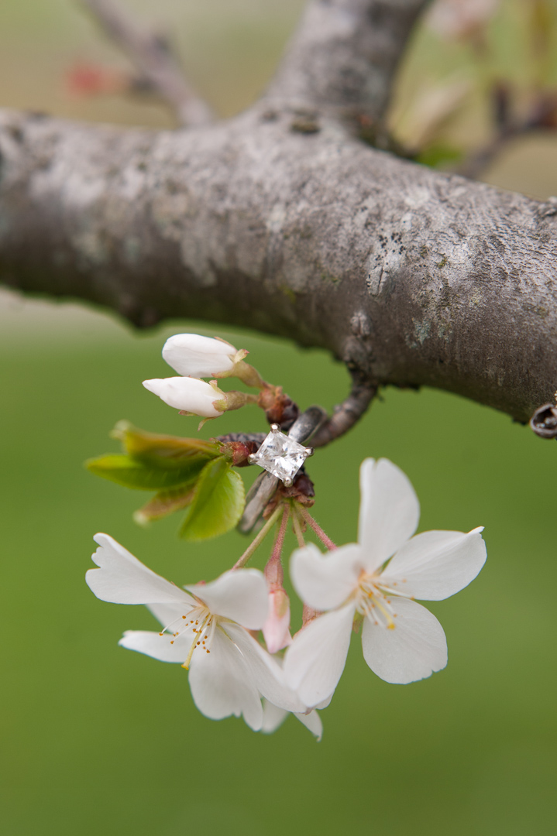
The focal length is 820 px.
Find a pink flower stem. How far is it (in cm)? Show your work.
Position in the image: (276, 553)
Edge pixels: (272, 587), (286, 505)
Size in the image = √((286 - 272)² + (587 - 505)²) = 83 px
Real size ≈ 1.3 cm
Distance from the camera = focal length · real size / size in the image = 820 · 1.3 / 83 = 12.8 cm
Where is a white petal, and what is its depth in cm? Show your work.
Position in the image: (385, 511)
Edge pixels: (377, 567), (387, 459)
Size in the image = √((387 - 377)² + (567 - 459)²) = 108 px
Real size ≈ 1.4 cm
Distance from the camera = focal length · real size / size in the image = 820 · 1.4 / 108 = 10.6 cm
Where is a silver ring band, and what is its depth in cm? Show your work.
Position in the image: (273, 481)
Edge pixels: (239, 530), (319, 406)
Size in the image = √((319 - 239)² + (530 - 406)²) = 148 px
Real size ≈ 2.4 cm
Distance from the camera = focal length · real size / size in the image = 820 · 2.4 / 148 = 13.3 cm
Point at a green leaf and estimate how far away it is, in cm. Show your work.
Position in the image: (142, 472)
Edge pixels: (85, 467), (196, 477)
Size in the image = √((196 - 85)² + (477 - 467)²) = 111 px
Real size ≈ 1.6 cm
Distance from the camera = focal length · real size / size in the image = 820 · 1.6 / 111 = 11.8 cm
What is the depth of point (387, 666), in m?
0.123
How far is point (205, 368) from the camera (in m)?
0.129
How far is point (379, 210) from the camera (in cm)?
14.2
